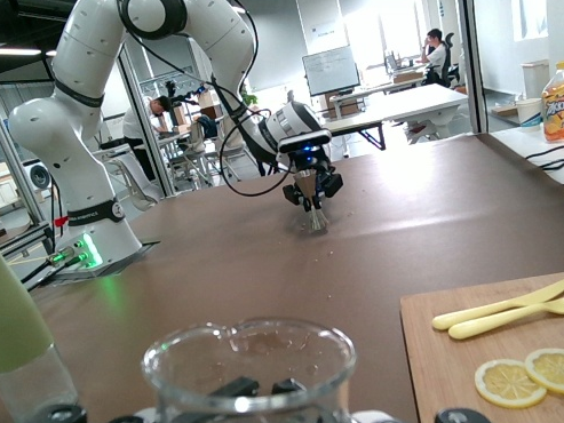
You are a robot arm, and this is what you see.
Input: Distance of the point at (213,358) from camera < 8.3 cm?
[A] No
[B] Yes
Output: A
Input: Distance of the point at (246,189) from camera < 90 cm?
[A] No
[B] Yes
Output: A
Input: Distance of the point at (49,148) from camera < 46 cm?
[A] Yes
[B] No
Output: B
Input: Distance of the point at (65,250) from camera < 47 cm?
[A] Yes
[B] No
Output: B
